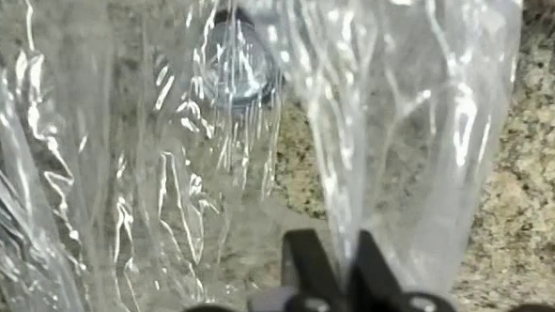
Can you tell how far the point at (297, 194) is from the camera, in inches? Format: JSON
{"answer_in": 22.4}
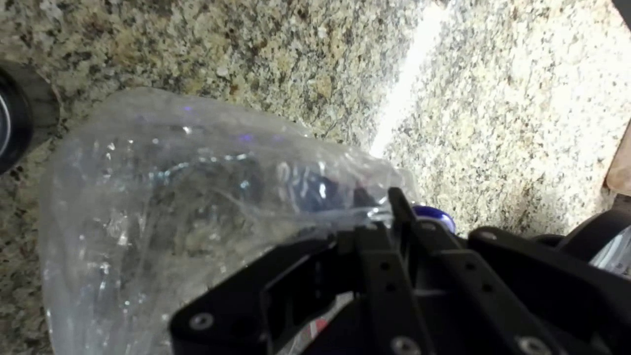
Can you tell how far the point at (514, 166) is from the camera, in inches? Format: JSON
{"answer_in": 21.5}
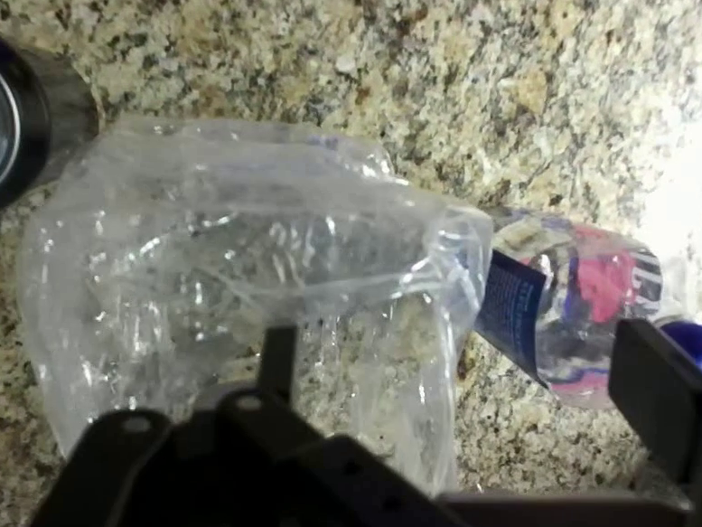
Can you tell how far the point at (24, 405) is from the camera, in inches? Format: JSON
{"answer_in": 13.4}
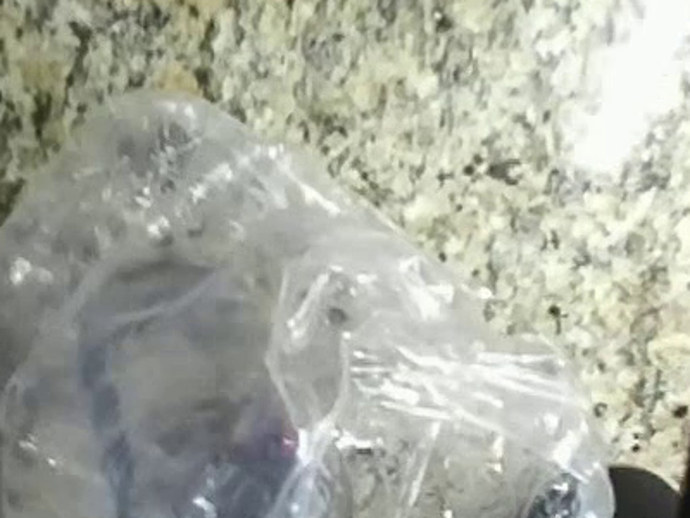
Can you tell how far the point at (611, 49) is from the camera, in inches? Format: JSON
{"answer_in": 18.7}
